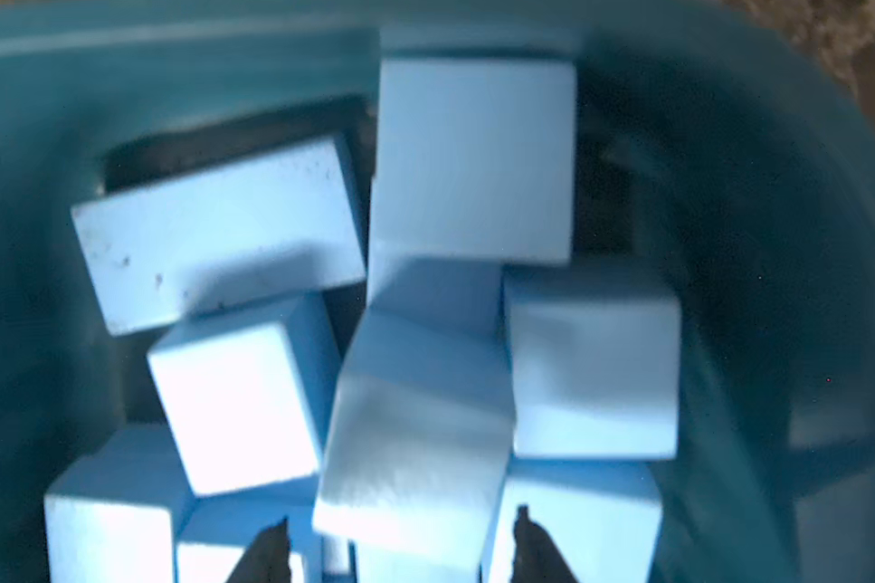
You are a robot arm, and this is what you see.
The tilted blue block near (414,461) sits 1.5 cm from the gripper's fingertips.
